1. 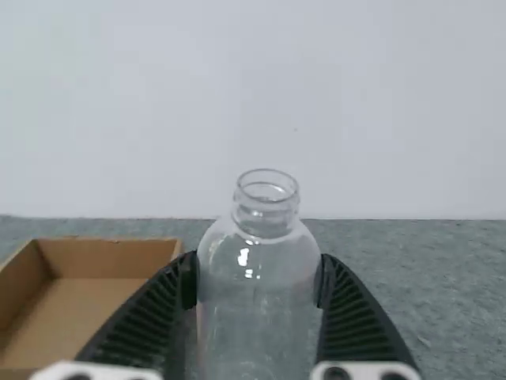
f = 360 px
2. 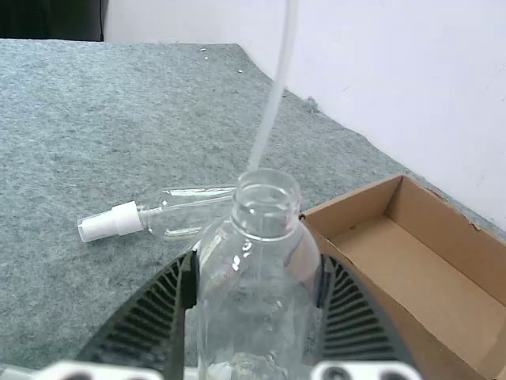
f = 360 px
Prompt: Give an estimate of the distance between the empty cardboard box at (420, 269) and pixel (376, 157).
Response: about 8.5 inches

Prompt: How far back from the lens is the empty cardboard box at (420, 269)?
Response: about 13.2 inches

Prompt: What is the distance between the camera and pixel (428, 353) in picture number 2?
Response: about 8.4 inches

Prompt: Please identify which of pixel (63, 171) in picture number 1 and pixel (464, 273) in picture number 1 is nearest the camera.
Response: pixel (464, 273) in picture number 1

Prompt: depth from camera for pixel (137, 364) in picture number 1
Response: about 3.1 inches

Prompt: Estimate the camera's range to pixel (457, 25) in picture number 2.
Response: about 17.0 inches

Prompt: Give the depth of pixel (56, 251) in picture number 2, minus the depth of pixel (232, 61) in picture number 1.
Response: -7.6 inches

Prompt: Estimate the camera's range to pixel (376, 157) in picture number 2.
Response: about 20.2 inches

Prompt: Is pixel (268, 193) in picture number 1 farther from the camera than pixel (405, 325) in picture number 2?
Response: no

